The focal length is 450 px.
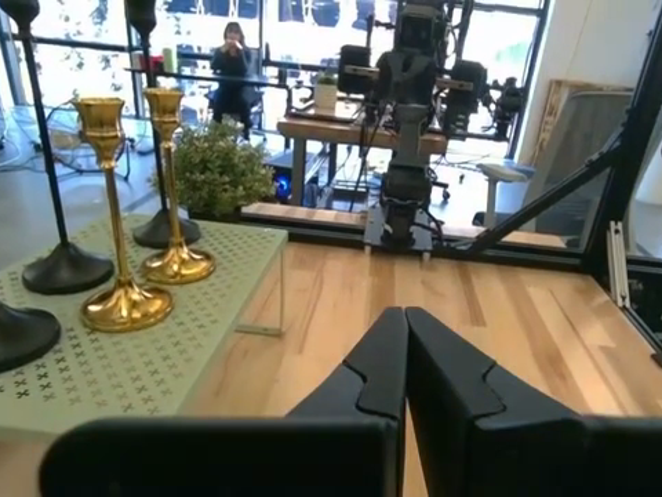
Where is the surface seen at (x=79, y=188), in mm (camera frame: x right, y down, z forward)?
(-1877, -448, 3489)

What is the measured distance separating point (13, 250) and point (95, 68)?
8.590ft

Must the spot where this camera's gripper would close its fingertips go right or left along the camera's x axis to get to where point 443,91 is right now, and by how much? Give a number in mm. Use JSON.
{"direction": "right", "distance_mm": 128}

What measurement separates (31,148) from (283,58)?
235.2 cm

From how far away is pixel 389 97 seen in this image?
1.822 feet

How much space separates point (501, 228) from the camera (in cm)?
80.0

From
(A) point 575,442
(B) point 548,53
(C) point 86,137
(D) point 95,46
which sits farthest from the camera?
(D) point 95,46

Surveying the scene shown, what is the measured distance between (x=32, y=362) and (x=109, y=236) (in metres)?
0.214

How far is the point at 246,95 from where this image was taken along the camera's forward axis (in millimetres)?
3949

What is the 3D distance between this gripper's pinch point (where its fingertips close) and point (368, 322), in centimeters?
52.2

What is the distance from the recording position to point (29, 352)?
0.310 metres

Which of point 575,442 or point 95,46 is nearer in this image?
point 575,442

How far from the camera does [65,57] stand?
4.483 meters

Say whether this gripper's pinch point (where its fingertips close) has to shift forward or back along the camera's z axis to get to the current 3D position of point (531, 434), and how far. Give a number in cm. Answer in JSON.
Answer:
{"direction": "back", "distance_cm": 6.8}

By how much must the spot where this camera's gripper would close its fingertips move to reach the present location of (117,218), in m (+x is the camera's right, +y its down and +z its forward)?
(-0.177, -0.042, 0.237)

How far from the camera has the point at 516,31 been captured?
3.695 meters

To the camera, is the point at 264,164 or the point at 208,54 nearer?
the point at 264,164

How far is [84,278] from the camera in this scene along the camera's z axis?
397mm

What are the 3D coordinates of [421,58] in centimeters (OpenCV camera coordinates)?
(11.5, -23.9, 55.8)

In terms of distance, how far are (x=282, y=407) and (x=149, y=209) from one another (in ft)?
9.766

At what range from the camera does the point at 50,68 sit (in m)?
4.550

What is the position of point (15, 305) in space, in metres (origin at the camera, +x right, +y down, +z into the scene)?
(-0.249, 0.046, 0.371)

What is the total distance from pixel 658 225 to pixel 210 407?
4.125 m

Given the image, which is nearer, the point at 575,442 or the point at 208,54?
the point at 575,442

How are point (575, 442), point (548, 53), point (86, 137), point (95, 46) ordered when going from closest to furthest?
point (575, 442) → point (86, 137) → point (548, 53) → point (95, 46)

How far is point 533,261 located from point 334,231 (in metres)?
0.384

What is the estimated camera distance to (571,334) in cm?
61.7
